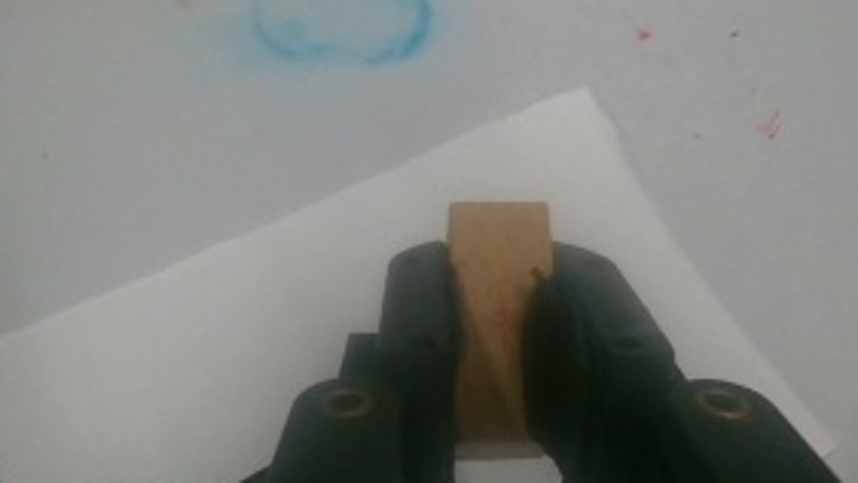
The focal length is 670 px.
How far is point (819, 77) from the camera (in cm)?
18.7
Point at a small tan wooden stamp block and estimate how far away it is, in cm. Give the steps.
Pixel: (499, 230)
Opposite edges: (500, 203), (500, 457)
Span in the image = 457 - 203 = 254 px
True span: about 4.0 cm
Depth = focal length * true span / span in the image = 670 * 4.0 / 254 = 10.6 cm
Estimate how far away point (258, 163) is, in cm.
15.7
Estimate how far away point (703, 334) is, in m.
0.148
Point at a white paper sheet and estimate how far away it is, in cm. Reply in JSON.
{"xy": [135, 395], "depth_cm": 13.1}
